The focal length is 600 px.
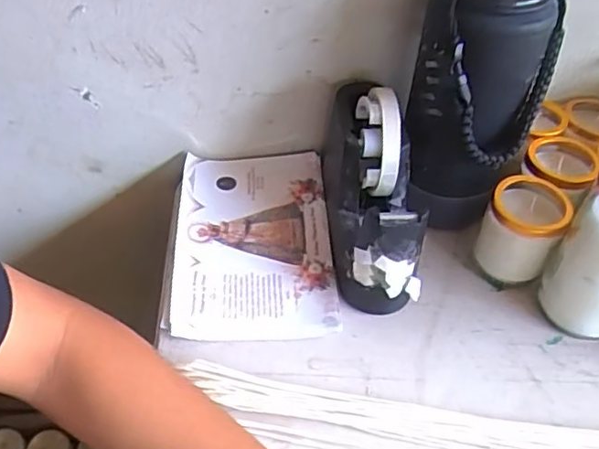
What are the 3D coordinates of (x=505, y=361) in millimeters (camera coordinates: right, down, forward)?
(162, 108, 484)

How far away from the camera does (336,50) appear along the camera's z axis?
56.0 cm

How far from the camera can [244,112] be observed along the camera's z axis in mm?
601

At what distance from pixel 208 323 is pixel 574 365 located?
29.1 centimetres

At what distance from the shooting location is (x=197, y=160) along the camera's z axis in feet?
2.070

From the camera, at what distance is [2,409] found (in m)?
0.985

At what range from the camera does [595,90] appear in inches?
24.40

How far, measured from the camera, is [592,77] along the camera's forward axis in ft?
2.005

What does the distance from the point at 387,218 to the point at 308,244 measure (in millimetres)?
127

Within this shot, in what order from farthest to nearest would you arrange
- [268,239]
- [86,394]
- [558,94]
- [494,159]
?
[558,94], [268,239], [494,159], [86,394]

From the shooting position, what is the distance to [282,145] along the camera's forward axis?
0.627 meters

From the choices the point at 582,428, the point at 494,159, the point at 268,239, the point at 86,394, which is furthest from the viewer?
the point at 268,239

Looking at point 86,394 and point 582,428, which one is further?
point 582,428

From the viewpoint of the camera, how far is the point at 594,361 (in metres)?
0.488

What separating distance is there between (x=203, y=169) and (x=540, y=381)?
1.192ft

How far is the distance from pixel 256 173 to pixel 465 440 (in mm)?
318

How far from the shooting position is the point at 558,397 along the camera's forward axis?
1.530ft

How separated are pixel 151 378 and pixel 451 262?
306mm

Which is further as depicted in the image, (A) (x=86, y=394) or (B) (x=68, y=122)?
(B) (x=68, y=122)

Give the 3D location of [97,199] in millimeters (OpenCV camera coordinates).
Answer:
(-229, -28, 669)

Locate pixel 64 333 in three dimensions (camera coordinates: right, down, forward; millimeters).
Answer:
(-138, 64, 346)

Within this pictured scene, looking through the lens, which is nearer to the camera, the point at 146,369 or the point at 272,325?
the point at 146,369

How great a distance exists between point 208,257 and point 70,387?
0.674 feet
